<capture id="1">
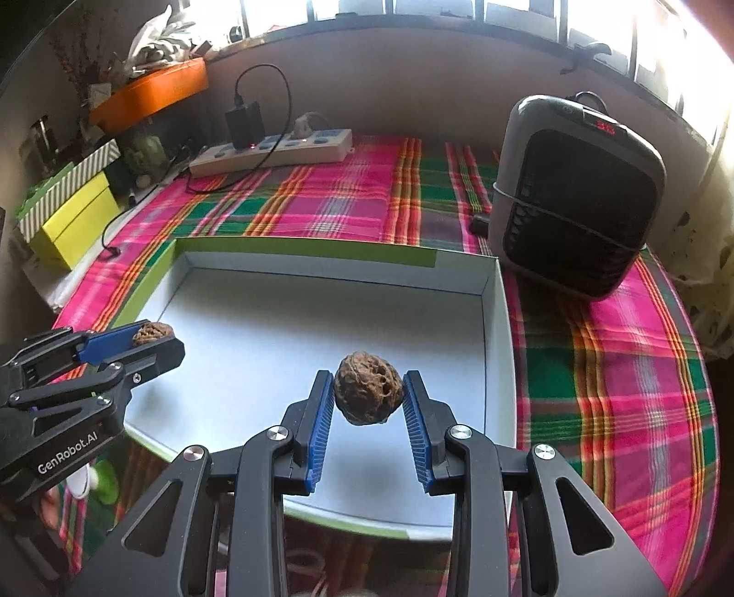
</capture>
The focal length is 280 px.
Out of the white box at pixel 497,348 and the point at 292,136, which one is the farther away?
the point at 292,136
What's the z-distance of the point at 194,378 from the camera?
6.0 inches
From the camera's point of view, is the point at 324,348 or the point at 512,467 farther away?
the point at 324,348
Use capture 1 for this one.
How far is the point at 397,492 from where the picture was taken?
4.4 inches
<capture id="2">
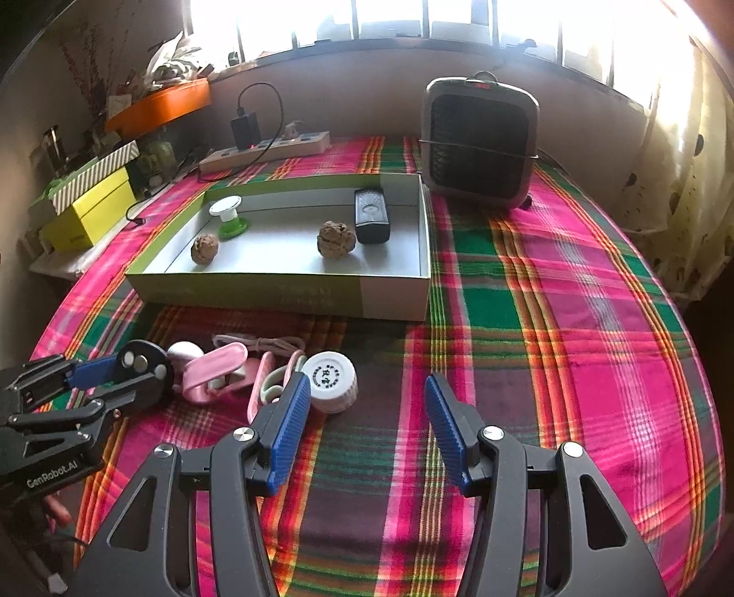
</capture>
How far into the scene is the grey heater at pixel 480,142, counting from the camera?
8.4 inches
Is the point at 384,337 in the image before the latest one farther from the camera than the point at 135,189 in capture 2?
no
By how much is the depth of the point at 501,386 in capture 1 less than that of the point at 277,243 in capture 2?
4.6 inches
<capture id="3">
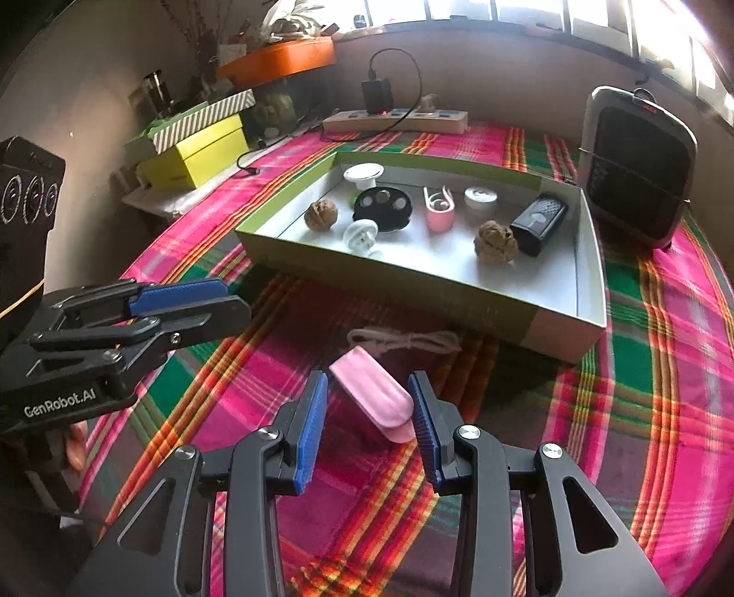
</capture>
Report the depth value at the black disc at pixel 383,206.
8.1 inches
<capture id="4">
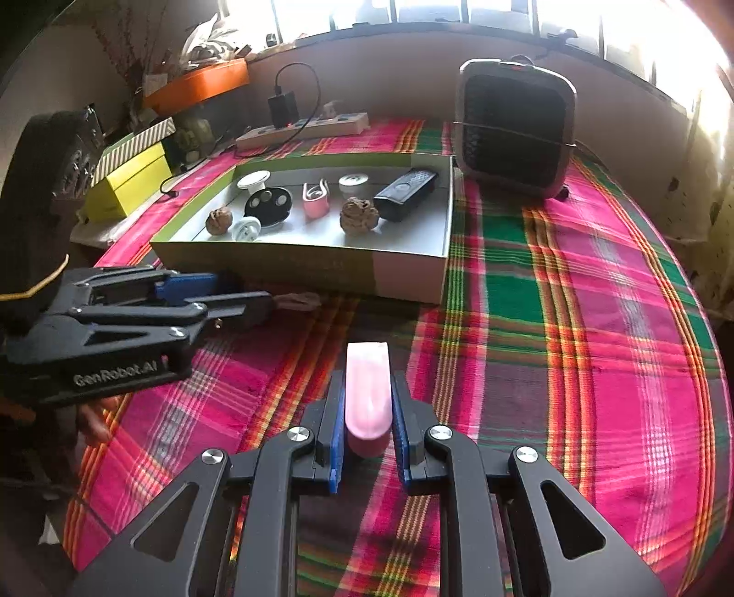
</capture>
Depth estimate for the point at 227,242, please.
6.4 inches
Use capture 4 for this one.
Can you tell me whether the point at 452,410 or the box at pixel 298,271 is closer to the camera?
the point at 452,410
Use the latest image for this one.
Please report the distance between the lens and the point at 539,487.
2.0 inches
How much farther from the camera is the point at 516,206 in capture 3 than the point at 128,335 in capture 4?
5.3 inches
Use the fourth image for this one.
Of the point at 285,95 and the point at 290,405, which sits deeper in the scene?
the point at 285,95
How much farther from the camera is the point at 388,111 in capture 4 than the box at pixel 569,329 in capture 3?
14.9 inches
